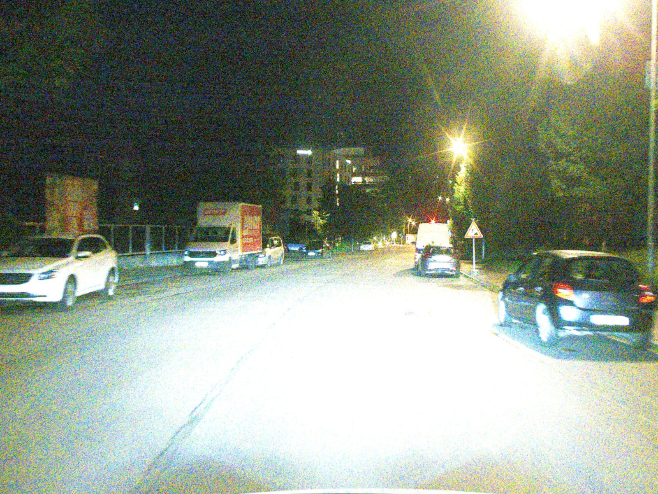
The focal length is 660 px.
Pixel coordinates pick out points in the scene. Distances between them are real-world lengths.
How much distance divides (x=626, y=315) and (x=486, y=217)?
29456mm

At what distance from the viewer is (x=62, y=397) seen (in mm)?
6698

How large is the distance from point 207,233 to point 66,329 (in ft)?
64.8

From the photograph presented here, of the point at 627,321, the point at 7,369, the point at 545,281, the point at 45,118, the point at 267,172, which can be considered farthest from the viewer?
the point at 267,172

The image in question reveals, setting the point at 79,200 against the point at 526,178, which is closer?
the point at 79,200

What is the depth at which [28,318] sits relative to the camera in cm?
1351

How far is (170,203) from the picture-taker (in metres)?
37.0

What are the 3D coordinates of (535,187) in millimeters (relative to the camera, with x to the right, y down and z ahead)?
(11624, -3197, 37171)

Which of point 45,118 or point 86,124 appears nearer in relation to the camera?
point 45,118

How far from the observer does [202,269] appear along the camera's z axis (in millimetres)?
29030

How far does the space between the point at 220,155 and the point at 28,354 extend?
94.3 feet

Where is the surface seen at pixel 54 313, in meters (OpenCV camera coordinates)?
(-5.81, 1.35, 14.15)

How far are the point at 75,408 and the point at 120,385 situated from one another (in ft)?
3.07

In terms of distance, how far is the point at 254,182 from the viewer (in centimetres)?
3819

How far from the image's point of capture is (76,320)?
1326 centimetres

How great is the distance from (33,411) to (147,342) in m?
4.14

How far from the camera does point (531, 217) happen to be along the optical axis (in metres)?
37.4

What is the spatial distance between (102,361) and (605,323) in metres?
6.98

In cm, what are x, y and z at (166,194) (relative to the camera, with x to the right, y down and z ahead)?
(-914, -279, 3756)

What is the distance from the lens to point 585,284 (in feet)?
33.4

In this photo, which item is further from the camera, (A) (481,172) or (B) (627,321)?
(A) (481,172)

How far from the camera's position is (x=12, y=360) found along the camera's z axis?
349 inches

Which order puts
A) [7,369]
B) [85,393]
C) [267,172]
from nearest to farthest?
[85,393]
[7,369]
[267,172]
